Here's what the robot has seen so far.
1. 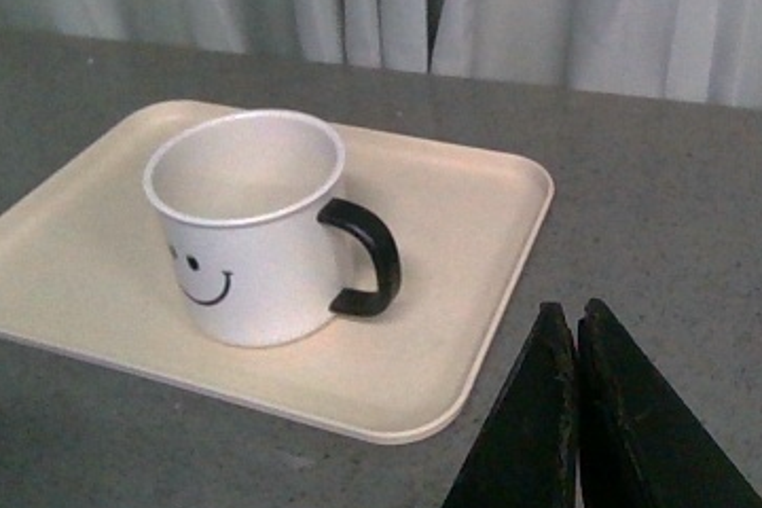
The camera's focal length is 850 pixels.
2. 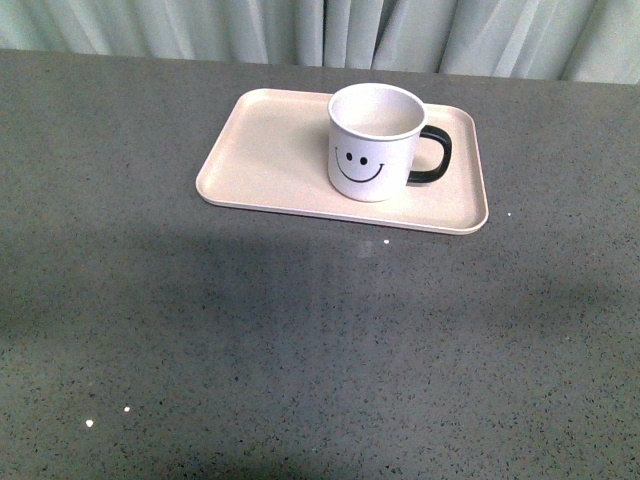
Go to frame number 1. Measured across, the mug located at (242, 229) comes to 3.1 inches.
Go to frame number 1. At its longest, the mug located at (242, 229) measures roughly 4.7 inches.
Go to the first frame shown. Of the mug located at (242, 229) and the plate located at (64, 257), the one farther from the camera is the plate.
